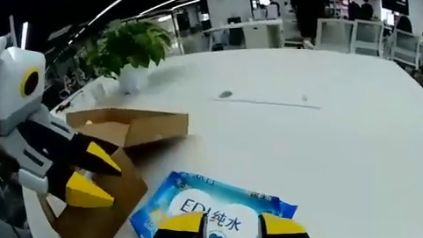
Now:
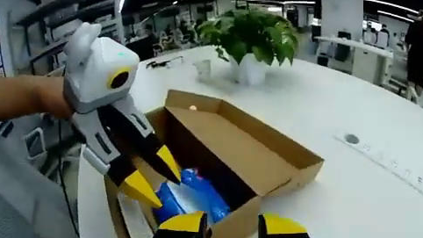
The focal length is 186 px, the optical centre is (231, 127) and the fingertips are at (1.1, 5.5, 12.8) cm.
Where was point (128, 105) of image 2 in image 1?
[45, 115]
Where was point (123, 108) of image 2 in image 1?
[41, 119]
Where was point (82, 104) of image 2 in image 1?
[2, 122]
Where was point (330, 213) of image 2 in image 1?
[208, 152]
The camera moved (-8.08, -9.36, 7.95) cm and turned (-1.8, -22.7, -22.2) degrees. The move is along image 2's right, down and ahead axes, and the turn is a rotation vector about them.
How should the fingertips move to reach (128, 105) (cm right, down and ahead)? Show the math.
Match in image 1: (45, 115)
Lens distortion: too large to triangulate
Estimated depth ~ 20.0 cm
Right of the camera ~ -12.5 cm
Down from the camera ~ -2.6 cm
From the fingertips = (right, down, depth) - fingertips = (-12.5, -2.6, 20.0) - (1.1, 5.5, 12.8) = (-13.6, -8.1, 7.2) cm
Would closing now pinch that exact spot? no
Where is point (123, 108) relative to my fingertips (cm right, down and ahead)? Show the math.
Match in image 1: (41, 119)
Lens distortion: too large to triangulate
Estimated depth ~ 19.2 cm
Right of the camera ~ -12.7 cm
Down from the camera ~ -2.2 cm
From the fingertips = (right, down, depth) - fingertips = (-12.7, -2.2, 19.2) - (1.1, 5.5, 12.8) = (-13.8, -7.7, 6.4) cm
Would closing now pinch that exact spot? no
